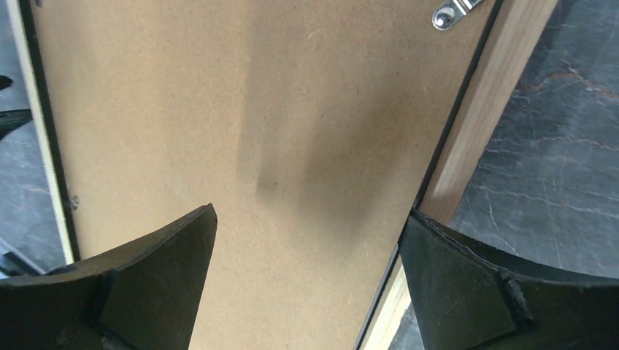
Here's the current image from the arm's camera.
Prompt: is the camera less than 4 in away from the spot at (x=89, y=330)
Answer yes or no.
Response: yes

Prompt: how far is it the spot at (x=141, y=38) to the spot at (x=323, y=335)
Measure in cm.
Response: approximately 22.5 cm

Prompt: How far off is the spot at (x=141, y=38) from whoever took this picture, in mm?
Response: approximately 199 mm

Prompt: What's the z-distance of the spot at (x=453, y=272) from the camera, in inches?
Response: approximately 3.5 in

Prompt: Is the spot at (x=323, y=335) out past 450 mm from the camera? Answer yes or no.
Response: no

